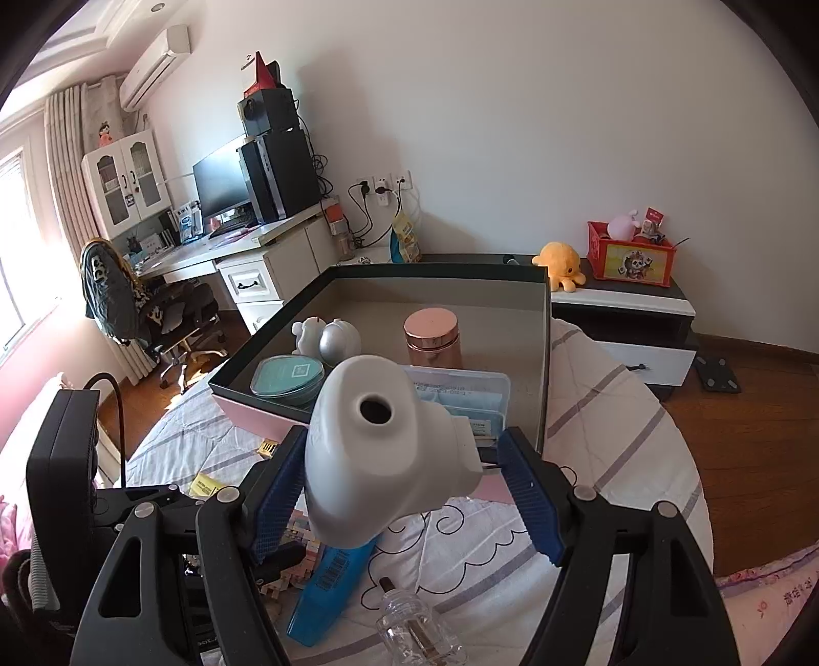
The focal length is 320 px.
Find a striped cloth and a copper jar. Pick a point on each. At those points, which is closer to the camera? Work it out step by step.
Striped cloth: at (470, 558), depth: about 15.7 cm
Copper jar: at (430, 329), depth: about 25.5 cm
Comparison: 15.7 < 25.5
Closer: striped cloth
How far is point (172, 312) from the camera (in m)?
1.419
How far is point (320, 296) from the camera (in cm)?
40.0
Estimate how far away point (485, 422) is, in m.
0.174
